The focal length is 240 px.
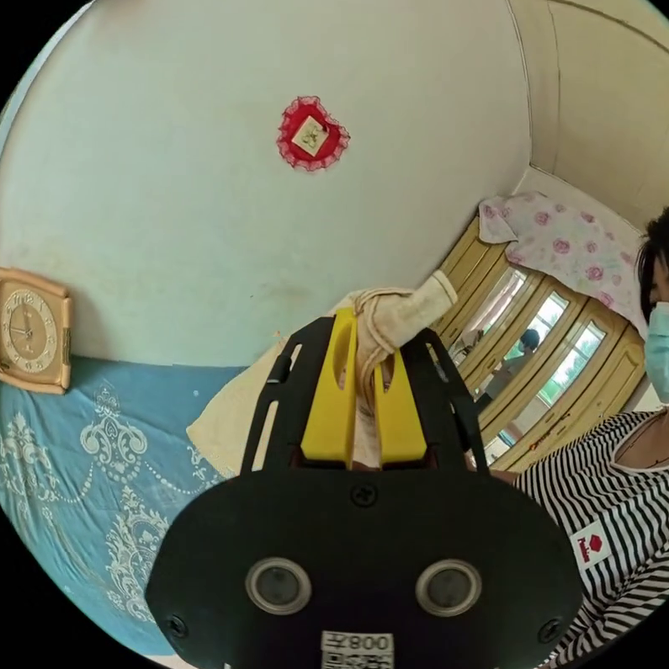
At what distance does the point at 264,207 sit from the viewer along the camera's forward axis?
0.851m

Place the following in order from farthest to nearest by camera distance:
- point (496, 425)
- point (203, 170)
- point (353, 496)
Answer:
1. point (496, 425)
2. point (203, 170)
3. point (353, 496)

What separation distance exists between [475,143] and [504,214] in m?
0.618

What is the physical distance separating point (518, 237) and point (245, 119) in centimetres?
183.5

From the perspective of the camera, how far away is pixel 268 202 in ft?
2.771

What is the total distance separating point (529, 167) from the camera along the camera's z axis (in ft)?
4.907

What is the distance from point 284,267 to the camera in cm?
108.9

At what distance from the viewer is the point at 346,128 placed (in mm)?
757

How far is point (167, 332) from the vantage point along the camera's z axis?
0.908 metres

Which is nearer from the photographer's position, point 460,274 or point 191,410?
point 191,410

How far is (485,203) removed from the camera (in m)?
1.505

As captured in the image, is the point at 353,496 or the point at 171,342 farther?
the point at 171,342

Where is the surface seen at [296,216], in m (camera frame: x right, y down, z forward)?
(-0.176, -0.508, 0.954)

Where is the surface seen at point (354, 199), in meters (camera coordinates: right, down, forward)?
(0.086, -0.656, 1.041)

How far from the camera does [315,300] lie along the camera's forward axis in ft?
4.402

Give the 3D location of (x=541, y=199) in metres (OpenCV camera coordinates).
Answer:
(1.579, -1.039, 1.174)

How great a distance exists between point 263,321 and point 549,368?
1.811m

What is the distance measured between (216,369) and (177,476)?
1.989 ft

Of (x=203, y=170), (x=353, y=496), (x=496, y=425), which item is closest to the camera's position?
(x=353, y=496)

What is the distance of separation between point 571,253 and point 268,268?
1887mm

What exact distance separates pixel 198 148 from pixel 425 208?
130.9cm

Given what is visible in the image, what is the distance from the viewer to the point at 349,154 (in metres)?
0.856

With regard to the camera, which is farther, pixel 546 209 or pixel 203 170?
pixel 546 209
